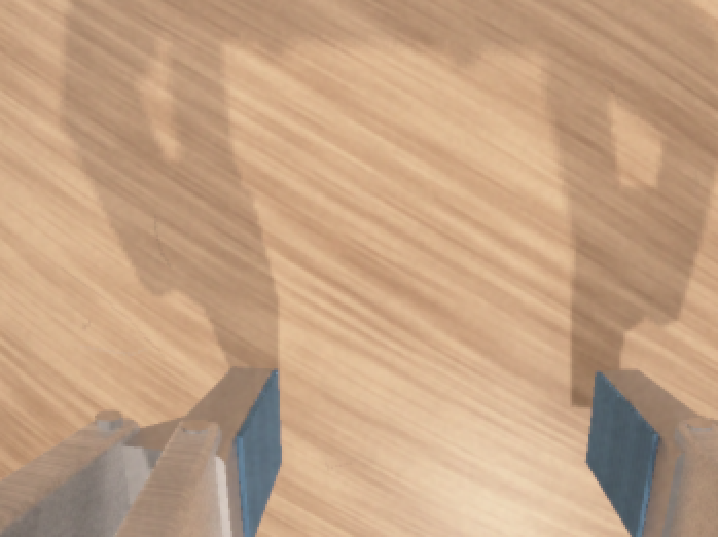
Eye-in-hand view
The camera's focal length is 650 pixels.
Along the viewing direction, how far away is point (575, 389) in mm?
approx. 147 mm

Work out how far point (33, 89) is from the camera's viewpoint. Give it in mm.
approx. 151 mm

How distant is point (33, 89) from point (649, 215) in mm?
approx. 157 mm

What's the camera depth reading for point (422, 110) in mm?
approx. 141 mm

